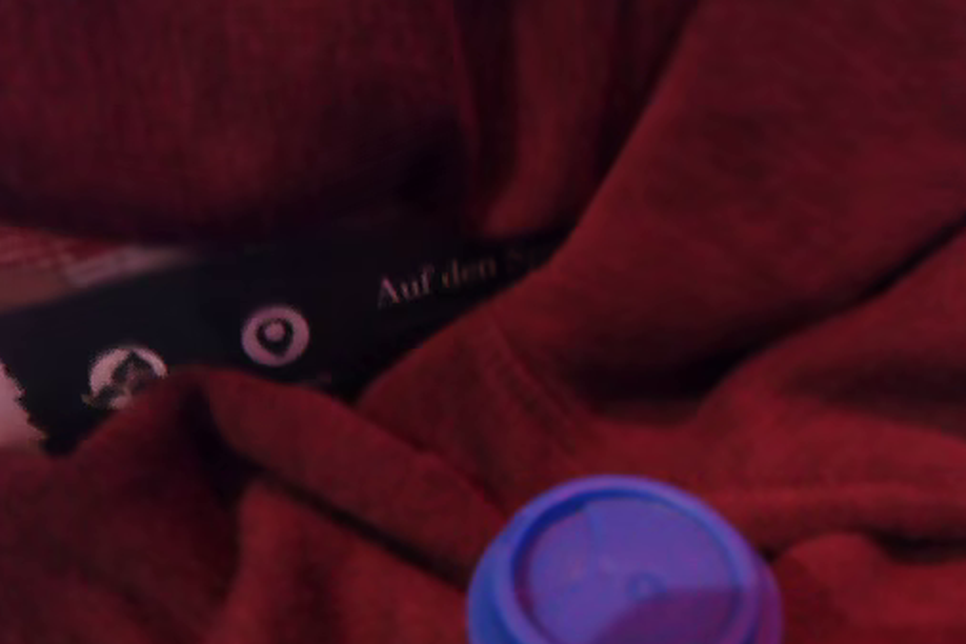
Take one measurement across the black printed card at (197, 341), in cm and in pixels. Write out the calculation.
Physical span: about 9.1 cm
Endpoints: (10, 376), (505, 285)
Span in pixels = sqrt((505 - 10)^2 + (376 - 285)^2) = 503 px
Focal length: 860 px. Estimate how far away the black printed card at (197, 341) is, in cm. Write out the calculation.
Distance from the camera = focal length * physical span / span in pixels = 860 * 9.1 / 503 = 15.6 cm
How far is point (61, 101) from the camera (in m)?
0.112
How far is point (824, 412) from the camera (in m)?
0.176
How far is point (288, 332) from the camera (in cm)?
16.8
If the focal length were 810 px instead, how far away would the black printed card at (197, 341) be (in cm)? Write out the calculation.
Distance from the camera = focal length * physical span / span in pixels = 810 * 9.1 / 503 = 14.7 cm
